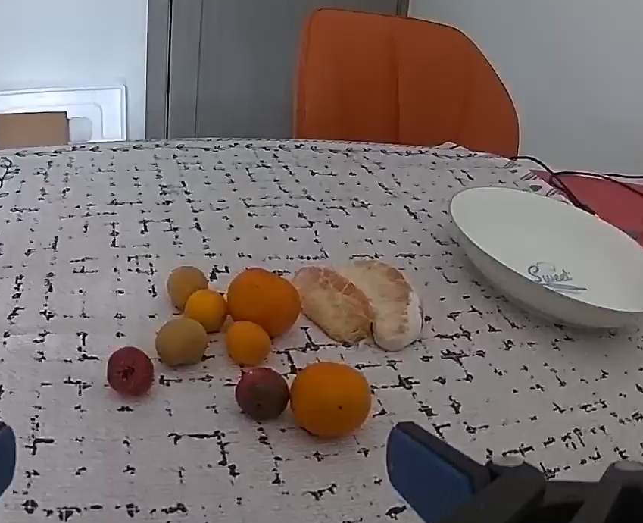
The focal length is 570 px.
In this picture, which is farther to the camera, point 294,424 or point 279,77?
point 279,77

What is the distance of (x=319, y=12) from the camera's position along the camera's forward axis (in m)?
0.888

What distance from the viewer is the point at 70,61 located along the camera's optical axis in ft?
5.159

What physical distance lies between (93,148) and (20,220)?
0.616ft

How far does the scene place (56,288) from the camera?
329 millimetres

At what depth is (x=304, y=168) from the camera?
58.2 centimetres

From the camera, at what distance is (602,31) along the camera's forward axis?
1.100m

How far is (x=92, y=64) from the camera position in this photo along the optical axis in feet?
5.262

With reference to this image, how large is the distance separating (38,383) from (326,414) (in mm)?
147

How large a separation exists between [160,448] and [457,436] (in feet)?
0.499

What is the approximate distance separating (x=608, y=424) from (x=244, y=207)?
0.331 meters

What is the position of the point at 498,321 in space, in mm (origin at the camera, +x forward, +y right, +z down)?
(387, 127, 41)

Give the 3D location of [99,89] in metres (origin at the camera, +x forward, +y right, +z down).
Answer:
(1.639, -0.685, -0.559)

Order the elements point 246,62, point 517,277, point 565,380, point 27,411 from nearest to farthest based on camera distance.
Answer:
point 27,411 → point 565,380 → point 517,277 → point 246,62

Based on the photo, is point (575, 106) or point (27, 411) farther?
point (575, 106)

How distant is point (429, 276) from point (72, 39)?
5.132ft

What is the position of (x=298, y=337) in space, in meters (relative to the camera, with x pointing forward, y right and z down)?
(0.337, -0.013, 0.045)

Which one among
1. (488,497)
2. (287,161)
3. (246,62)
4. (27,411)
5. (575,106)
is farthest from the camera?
(246,62)

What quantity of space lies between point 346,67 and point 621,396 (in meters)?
0.711

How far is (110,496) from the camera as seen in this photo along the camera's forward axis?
0.211 metres

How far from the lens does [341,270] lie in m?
0.401

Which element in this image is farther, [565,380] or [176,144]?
[176,144]

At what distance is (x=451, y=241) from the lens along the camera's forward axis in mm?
492
